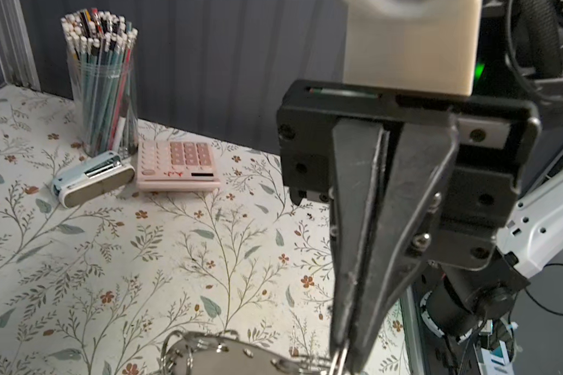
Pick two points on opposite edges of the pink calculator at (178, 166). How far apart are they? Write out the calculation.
Physical span ≈ 11.6 cm
Opposite edges: (138, 165), (215, 167)
Span in the image = √((215 - 138)² + (167 - 165)²) = 77 px
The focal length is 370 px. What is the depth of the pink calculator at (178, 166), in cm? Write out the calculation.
Depth = focal length · physical span / span in the image = 370 · 11.6 / 77 = 55.7 cm
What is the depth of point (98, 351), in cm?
38.7
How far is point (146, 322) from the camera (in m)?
0.419
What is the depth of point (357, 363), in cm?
10.9
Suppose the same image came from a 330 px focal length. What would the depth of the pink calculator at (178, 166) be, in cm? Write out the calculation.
Depth = focal length · physical span / span in the image = 330 · 11.6 / 77 = 49.7 cm
